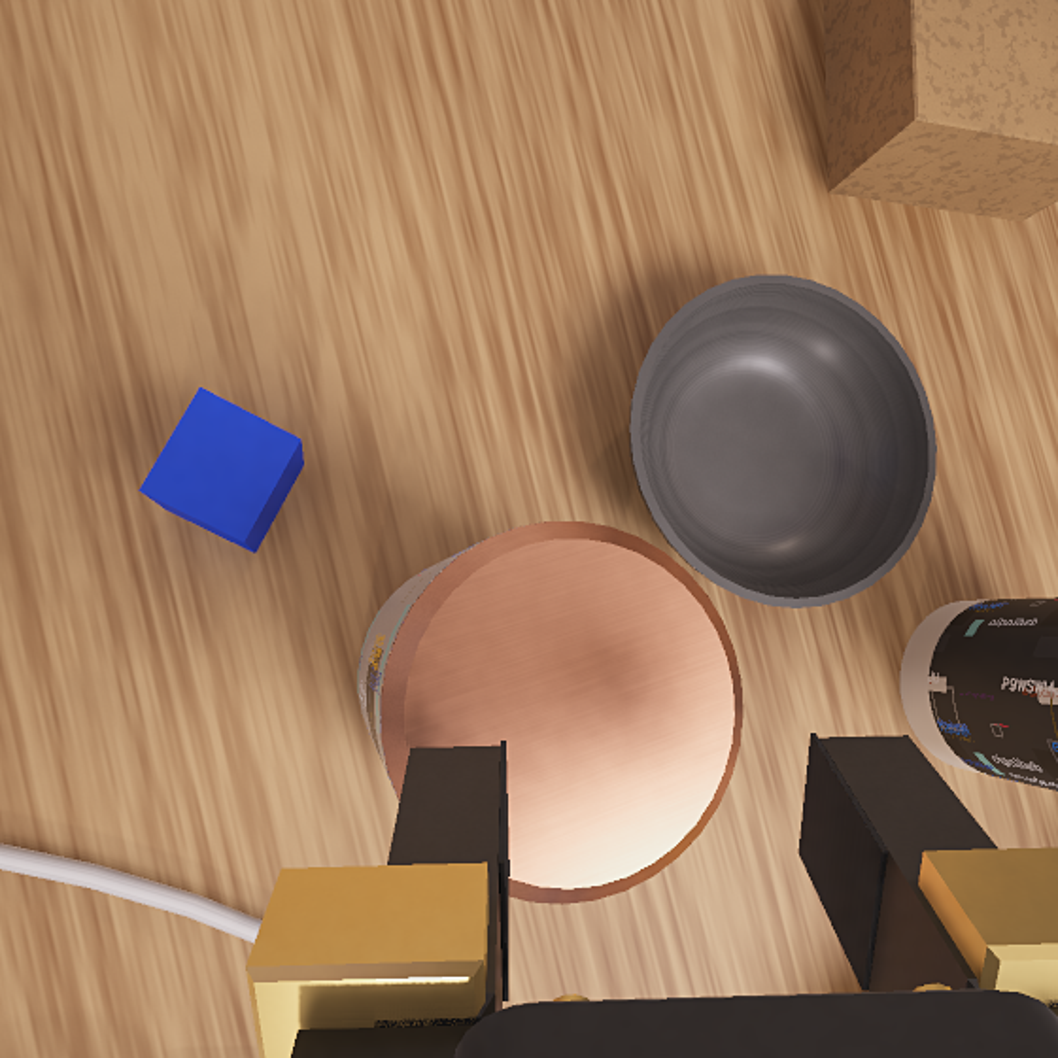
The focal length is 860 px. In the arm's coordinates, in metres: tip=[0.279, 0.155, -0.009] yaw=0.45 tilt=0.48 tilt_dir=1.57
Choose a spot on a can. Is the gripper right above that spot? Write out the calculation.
Can: pixel (567, 698)
Where the gripper would land: (598, 767)
Offset right in the image: about -0.006 m
Offset up in the image: about 0.014 m
Image right, in the arm's axes = (cos(yaw), sin(yaw)) = (cos(0.45), sin(0.45)) = (0.900, 0.435)
Image up, in the arm's axes = (-sin(yaw), cos(yaw)) = (-0.435, 0.900)
Move = offset right * image right + offset up * image up = -0.006 * (0.900, 0.435) + 0.014 * (-0.435, 0.900) = (-0.011, 0.010) m
Target = tip + move = (0.279, 0.155) + (-0.011, 0.010) = (0.268, 0.165) m
Length of the move = sqrt((-0.011)^2 + 0.010^2) = 0.015 m
Lined up (within 0.02 m)? 0.015 < 0.02, so yes
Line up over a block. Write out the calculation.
Block: pixel (225, 471)
Where the gripper would land: (598, 767)
Offset right in the image: about -0.076 m
Offset up in the image: about 0.069 m
Image right, in the arm's axes = (cos(yaw), sin(yaw)) = (cos(0.45), sin(0.45)) = (0.900, 0.435)
Image up, in the arm's axes = (-sin(yaw), cos(yaw)) = (-0.435, 0.900)
Move = offset right * image right + offset up * image up = -0.076 * (0.900, 0.435) + 0.069 * (-0.435, 0.900) = (-0.098, 0.029) m
Target = tip + move = (0.279, 0.155) + (-0.098, 0.029) = (0.181, 0.184) m
Length of the move = sqrt((-0.098)^2 + 0.029^2) = 0.102 m
Already lined up (within 0.02 m)? 0.102 >= 0.02, so no
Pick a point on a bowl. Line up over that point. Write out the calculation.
Bowl: pixel (783, 441)
Where the gripper would land: (598, 767)
Offset right in the image: about 0.105 m
Offset up in the image: about 0.089 m
Image right, in the arm's axes = (cos(yaw), sin(yaw)) = (cos(0.45), sin(0.45)) = (0.900, 0.435)
Image up, in the arm's axes = (-sin(yaw), cos(yaw)) = (-0.435, 0.900)
Move = offset right * image right + offset up * image up = 0.105 * (0.900, 0.435) + 0.089 * (-0.435, 0.900) = (0.056, 0.126) m
Target = tip + move = (0.279, 0.155) + (0.056, 0.126) = (0.335, 0.281) m
Length of the move = sqrt(0.056^2 + 0.126^2) = 0.138 m
Already lined up (within 0.02 m)? 0.138 >= 0.02, so no
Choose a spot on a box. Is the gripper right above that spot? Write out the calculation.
Box: pixel (943, 102)
Where the gripper would land: (598, 767)
Offset right in the image: about 0.142 m
Offset up in the image: about 0.190 m
Image right, in the arm's axes = (cos(yaw), sin(yaw)) = (cos(0.45), sin(0.45)) = (0.900, 0.435)
Image up, in the arm's axes = (-sin(yaw), cos(yaw)) = (-0.435, 0.900)
Move = offset right * image right + offset up * image up = 0.142 * (0.900, 0.435) + 0.190 * (-0.435, 0.900) = (0.045, 0.233) m
Target = tip + move = (0.279, 0.155) + (0.045, 0.233) = (0.324, 0.388) m
Length of the move = sqrt(0.045^2 + 0.233^2) = 0.237 m
Lined up (within 0.02 m)? 0.237 >= 0.02, so no
